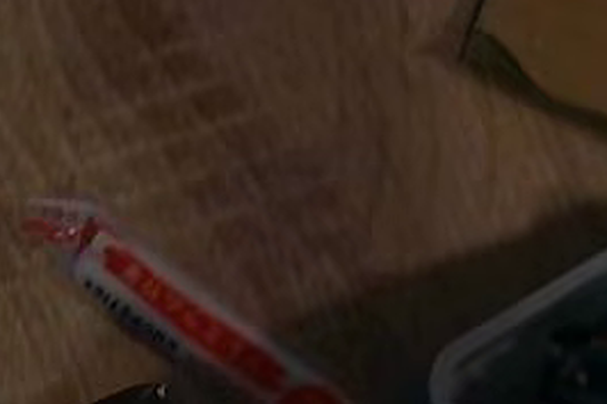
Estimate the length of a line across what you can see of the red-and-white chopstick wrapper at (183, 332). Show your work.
Actual span ≈ 1.1 cm
Edges: (167, 354), (209, 297)
Span in the image = √((209 − 167)² + (354 − 297)²) = 71 px
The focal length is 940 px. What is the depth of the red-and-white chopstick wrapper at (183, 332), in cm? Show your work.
Depth = focal length × actual span / span in the image = 940 × 1.1 / 71 = 14.6 cm
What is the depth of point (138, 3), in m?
0.17
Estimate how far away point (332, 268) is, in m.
0.15
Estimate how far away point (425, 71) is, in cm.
17.0
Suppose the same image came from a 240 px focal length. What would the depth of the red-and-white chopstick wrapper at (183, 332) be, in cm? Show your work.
Depth = focal length × actual span / span in the image = 240 × 1.1 / 71 = 3.7 cm
